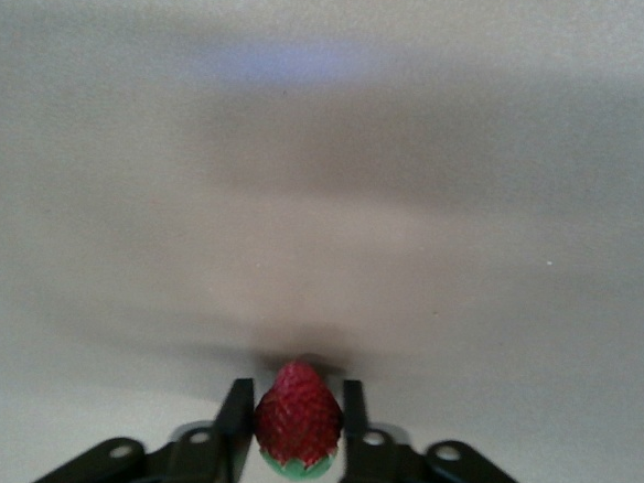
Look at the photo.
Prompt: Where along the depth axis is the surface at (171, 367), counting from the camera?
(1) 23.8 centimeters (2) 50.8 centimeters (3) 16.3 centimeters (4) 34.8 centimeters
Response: 3

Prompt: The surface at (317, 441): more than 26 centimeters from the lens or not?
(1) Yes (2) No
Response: 2

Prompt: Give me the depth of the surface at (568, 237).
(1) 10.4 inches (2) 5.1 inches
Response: 2

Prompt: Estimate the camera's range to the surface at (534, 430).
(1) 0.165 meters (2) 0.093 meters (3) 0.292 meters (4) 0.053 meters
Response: 1

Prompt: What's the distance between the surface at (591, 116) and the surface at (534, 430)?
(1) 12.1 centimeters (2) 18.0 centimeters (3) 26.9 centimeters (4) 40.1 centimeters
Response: 1

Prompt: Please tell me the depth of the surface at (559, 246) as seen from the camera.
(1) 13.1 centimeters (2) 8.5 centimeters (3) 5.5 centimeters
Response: 1

